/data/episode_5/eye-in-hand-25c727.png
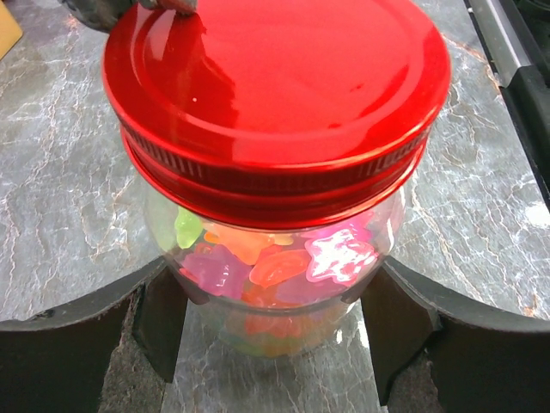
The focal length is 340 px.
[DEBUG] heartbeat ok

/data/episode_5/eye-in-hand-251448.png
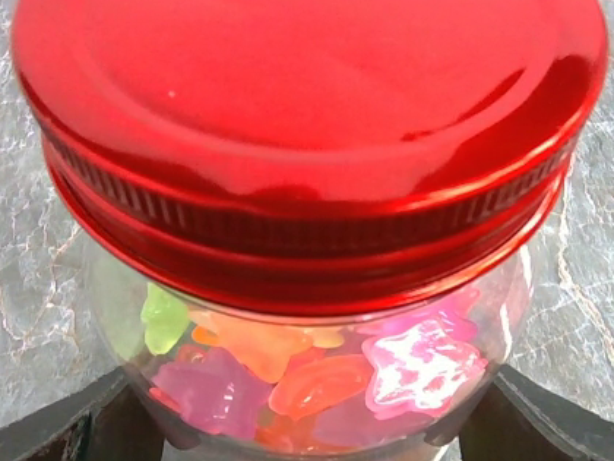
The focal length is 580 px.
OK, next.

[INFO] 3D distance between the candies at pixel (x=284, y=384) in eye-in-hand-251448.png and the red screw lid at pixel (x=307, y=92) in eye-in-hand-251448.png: 3 cm
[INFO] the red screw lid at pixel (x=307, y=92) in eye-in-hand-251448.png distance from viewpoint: 5 cm
